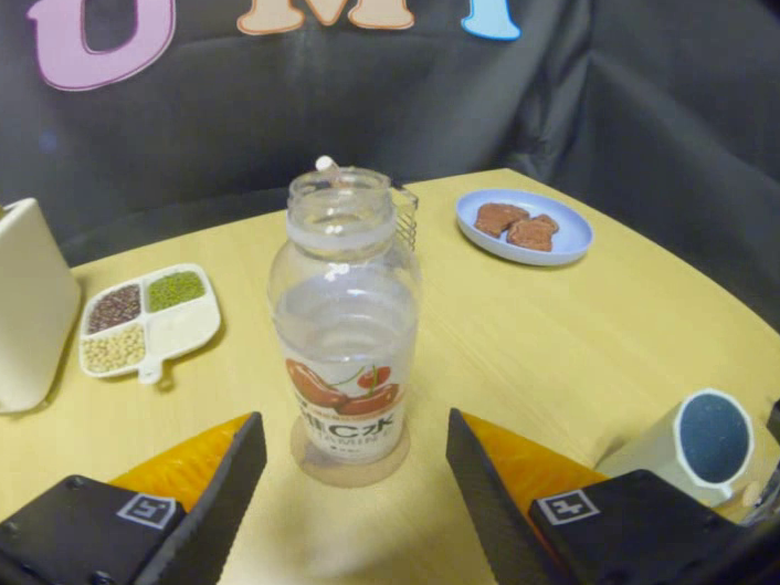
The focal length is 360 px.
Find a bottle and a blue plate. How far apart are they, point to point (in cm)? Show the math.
Bottle: at (344, 278), depth ≈ 11.8 cm
Blue plate: at (575, 231), depth ≈ 43.6 cm
Offset in the image plane ≈ 30.7 cm
Depth offset = 43.6 − 11.8 = 31.8 cm
Distance = √(offset in the image plane² + depth offset²) = √(30.7² + 31.8²) = 44.2 cm
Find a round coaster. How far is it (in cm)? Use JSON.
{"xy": [339, 474], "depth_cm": 19.2}
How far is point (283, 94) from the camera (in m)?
0.518
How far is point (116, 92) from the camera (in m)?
0.392
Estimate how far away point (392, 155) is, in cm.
67.1
